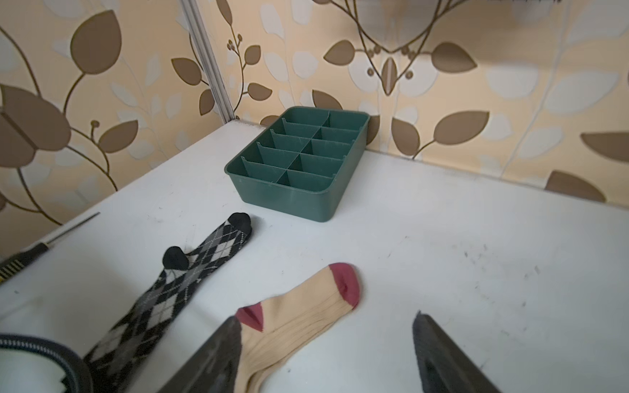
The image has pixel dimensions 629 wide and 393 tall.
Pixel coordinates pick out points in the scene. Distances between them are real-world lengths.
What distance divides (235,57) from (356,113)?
0.429m

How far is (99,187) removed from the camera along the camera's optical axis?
671 mm

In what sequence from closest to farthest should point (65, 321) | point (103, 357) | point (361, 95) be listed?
point (103, 357)
point (65, 321)
point (361, 95)

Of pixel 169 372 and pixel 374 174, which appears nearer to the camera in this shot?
pixel 169 372

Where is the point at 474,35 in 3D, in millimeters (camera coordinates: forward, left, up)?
(411, -286, 270)

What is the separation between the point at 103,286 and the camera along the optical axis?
442 millimetres

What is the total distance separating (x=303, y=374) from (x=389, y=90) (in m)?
0.534

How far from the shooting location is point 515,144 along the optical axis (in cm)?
47.0

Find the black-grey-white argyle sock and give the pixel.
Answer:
(183, 280)

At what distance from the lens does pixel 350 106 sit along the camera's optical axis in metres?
0.626

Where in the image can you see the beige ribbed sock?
(302, 318)

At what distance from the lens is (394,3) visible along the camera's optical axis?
449 mm

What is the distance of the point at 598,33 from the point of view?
0.332 m

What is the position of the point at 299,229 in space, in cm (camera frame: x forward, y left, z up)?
(47.2, 2.7, -5.9)

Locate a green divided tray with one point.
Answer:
(302, 191)

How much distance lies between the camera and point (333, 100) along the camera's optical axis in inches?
25.34

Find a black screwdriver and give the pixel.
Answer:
(11, 270)

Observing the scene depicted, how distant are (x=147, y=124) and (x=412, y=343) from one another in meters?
0.822

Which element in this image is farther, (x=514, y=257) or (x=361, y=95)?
(x=361, y=95)

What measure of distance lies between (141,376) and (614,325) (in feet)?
1.999

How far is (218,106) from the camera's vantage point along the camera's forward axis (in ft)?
2.929
